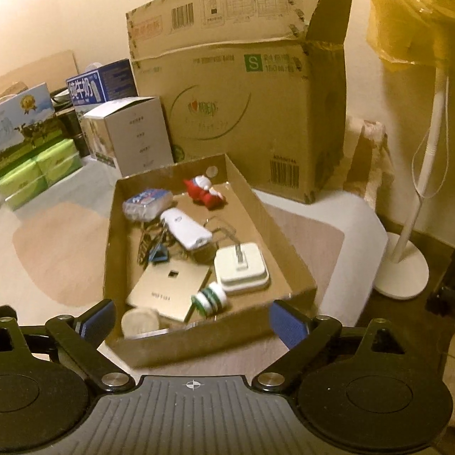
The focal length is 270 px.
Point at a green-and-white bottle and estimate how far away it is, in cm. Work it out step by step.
Location: (209, 300)
Endpoints: (198, 310), (224, 291)
Span in the image = √((224 - 198)² + (310 - 291)²) = 32 px
Actual span ≈ 3.6 cm
Depth = focal length · actual span / span in the image = 270 · 3.6 / 32 = 30.4 cm
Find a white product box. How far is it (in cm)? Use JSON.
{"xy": [132, 136], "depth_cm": 49.0}
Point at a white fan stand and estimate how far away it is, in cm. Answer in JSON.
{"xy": [403, 270], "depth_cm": 74.8}
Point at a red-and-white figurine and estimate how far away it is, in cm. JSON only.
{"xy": [204, 190], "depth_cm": 43.7}
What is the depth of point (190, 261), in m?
0.372
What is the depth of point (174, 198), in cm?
50.2
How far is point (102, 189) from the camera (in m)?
0.598
